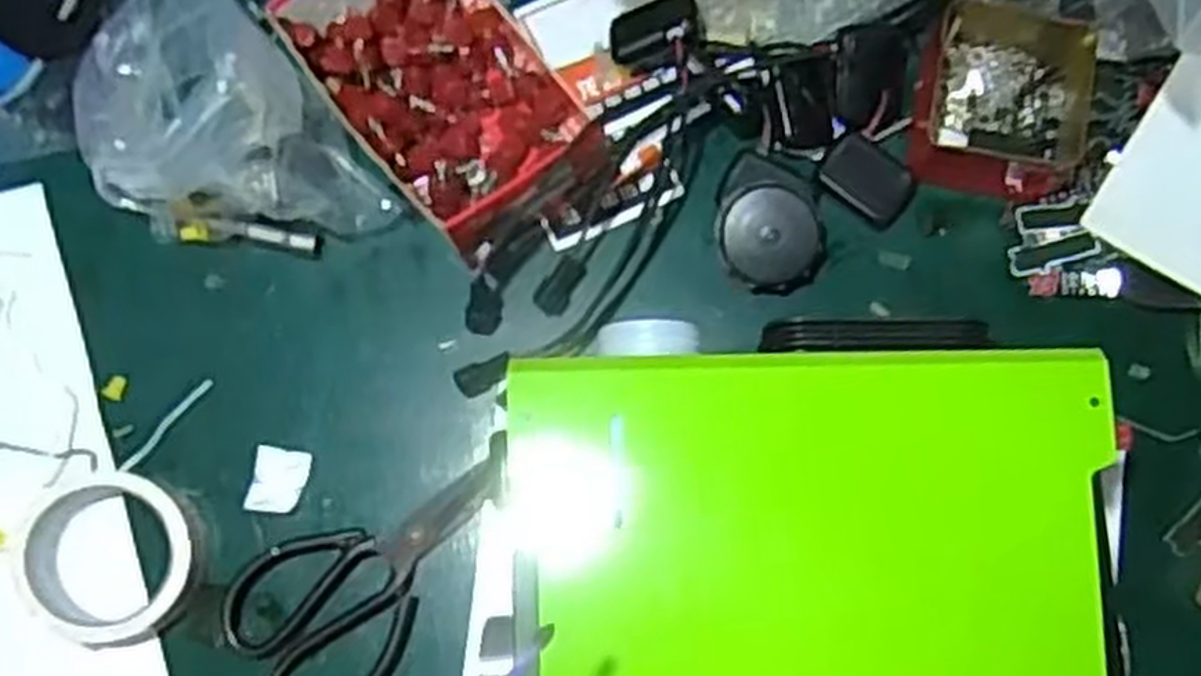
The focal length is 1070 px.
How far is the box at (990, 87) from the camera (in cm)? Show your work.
Endpoints: (1021, 3), (986, 197)
Real size ~ 12.4 cm
Size in pixels = sqrt((1021 - 986)**2 + (197 - 3)**2) = 197 px
Distance from the camera = focal length * real size / size in pixels = 1070 * 12.4 / 197 = 67.4 cm
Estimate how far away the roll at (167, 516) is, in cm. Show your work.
Endpoints: (16, 560), (196, 560)
Real size ~ 10.4 cm
Size in pixels = 196 - 16 = 180 px
Distance from the camera = focal length * real size / size in pixels = 1070 * 10.4 / 180 = 61.8 cm
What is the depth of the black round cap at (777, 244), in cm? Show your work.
Endpoints: (771, 181), (771, 293)
Real size ~ 7.0 cm
Size in pixels = 293 - 181 = 112 px
Distance from the camera = focal length * real size / size in pixels = 1070 * 7.0 / 112 = 66.9 cm
